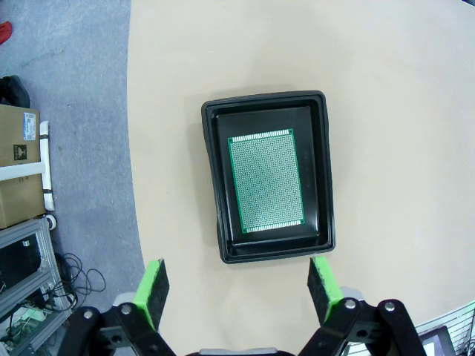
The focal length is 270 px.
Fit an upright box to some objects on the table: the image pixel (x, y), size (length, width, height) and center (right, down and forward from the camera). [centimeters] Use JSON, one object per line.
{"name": "black plastic tray", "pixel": [306, 112], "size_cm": [19.0, 13.8, 3.4], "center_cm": [3.9, 0.1, 30.9]}

